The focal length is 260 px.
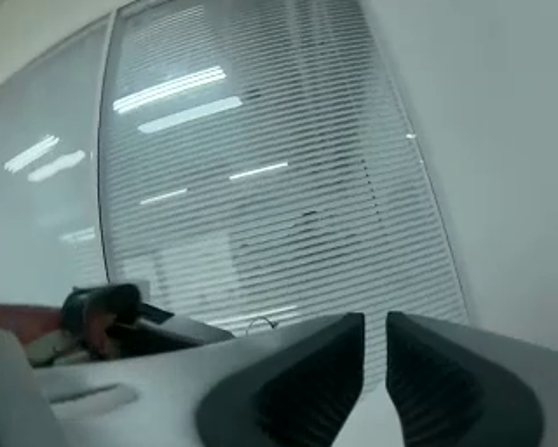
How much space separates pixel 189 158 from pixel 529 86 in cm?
95.5

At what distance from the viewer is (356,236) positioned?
70.8cm

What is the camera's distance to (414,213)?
2.235 ft

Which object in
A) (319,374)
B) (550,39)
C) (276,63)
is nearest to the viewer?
(319,374)

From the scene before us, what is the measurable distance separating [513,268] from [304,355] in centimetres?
74.6

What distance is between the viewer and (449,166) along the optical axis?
0.656 meters

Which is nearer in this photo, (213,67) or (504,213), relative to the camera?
(504,213)

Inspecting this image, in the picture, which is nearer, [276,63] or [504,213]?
[504,213]

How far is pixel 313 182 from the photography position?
0.744 m

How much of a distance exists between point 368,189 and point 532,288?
0.536 meters

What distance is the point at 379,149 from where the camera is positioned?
0.713m

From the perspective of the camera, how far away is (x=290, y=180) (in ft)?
2.481

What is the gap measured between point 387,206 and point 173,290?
2.186 ft

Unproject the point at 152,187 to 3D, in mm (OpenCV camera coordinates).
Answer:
(-396, -101, 842)

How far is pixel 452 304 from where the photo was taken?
0.638 meters

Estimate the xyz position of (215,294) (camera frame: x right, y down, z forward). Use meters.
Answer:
(-0.181, 0.197, 0.776)

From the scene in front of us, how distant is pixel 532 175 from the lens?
1.390 feet

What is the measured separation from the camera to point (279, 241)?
0.750 m

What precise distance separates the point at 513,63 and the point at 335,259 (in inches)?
27.33

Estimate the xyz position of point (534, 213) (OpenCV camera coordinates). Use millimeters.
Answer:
(602, -3, 441)

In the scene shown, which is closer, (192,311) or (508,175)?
(508,175)

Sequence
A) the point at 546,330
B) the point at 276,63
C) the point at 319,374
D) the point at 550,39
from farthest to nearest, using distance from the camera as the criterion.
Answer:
1. the point at 276,63
2. the point at 546,330
3. the point at 550,39
4. the point at 319,374

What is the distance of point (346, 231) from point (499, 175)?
449 millimetres
